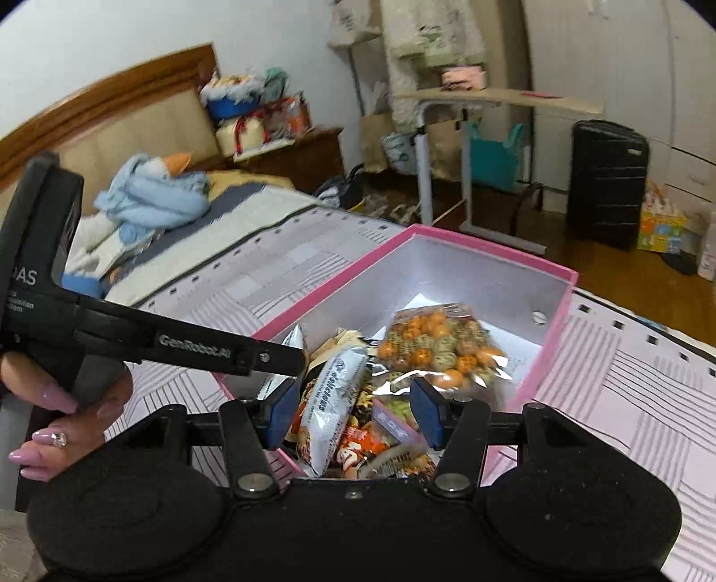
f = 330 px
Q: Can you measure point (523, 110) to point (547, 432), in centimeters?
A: 163.9 cm
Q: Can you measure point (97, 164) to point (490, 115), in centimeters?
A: 180.0 cm
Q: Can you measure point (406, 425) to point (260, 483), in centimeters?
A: 15.3 cm
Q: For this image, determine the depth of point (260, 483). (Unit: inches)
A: 2.2 in
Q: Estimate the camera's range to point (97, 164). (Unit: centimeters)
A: 85.2 cm
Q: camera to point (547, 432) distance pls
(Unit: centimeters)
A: 7.7 cm
